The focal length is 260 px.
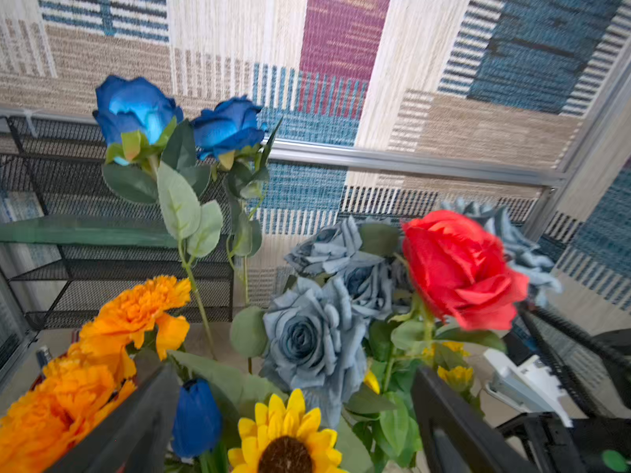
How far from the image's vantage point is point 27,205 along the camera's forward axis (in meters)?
0.427

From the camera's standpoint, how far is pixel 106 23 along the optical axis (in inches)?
13.68

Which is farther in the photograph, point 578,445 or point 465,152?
point 465,152

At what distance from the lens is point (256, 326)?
8.55 inches

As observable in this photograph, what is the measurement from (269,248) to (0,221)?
1.527 feet

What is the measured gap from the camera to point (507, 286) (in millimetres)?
162

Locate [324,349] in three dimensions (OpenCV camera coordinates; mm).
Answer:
(6, 70, 179)

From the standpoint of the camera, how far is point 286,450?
0.169 metres

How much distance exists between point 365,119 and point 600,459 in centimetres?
51.0

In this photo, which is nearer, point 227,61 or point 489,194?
point 227,61

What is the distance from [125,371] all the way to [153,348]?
2.0 centimetres

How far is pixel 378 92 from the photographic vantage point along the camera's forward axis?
494mm

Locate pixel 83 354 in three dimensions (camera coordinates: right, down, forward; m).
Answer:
(-0.128, 0.061, 0.141)

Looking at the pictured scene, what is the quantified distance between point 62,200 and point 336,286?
51.0cm

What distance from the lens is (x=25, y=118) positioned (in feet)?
1.161

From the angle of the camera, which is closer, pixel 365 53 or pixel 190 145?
pixel 190 145

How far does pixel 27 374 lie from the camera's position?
43.7 centimetres

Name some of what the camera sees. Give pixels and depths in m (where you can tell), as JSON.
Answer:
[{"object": "blue tulip", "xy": [196, 417]}, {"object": "red rose", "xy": [461, 270], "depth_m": 0.164}, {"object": "sunflower", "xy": [284, 440], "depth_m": 0.172}]
